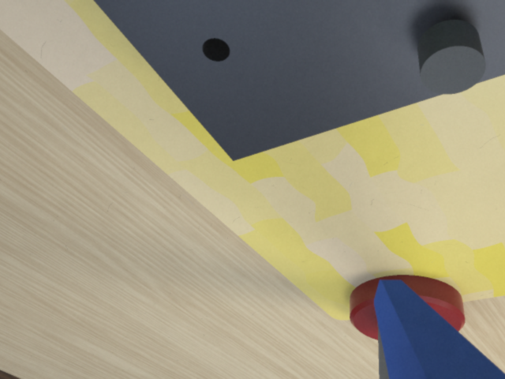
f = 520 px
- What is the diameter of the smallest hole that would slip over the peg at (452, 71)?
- approximately 2 centimeters
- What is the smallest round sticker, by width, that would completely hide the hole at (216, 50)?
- approximately 1 centimeter
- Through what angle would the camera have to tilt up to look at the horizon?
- approximately 38 deg
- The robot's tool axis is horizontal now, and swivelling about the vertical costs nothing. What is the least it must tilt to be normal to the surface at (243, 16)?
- approximately 90 deg
